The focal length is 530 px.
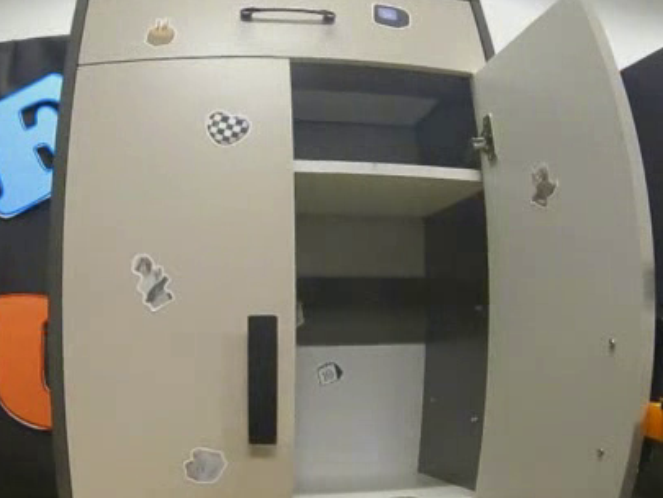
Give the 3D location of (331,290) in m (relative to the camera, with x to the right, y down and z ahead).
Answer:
(0.001, 0.075, 0.831)

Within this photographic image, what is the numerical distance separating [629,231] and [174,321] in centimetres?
43.6

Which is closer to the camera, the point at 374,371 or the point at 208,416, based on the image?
the point at 208,416

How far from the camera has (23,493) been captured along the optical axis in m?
0.823

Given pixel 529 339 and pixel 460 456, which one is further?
pixel 460 456

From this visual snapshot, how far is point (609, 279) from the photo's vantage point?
15.55 inches

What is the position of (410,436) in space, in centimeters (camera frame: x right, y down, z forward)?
(14.2, 35.2, 82.7)

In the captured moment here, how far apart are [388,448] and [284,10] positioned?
30.02 inches

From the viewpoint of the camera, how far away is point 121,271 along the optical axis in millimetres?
507

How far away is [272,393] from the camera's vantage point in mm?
501

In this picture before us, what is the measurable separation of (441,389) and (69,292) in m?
0.556

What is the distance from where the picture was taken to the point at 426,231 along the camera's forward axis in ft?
2.817

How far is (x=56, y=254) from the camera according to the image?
49.2 centimetres

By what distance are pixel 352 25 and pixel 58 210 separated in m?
0.437

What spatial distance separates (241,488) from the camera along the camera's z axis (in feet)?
1.653

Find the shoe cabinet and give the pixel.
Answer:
(264, 318)

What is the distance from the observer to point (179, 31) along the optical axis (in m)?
0.573

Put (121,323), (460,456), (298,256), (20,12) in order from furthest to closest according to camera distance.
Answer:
(20,12), (298,256), (460,456), (121,323)
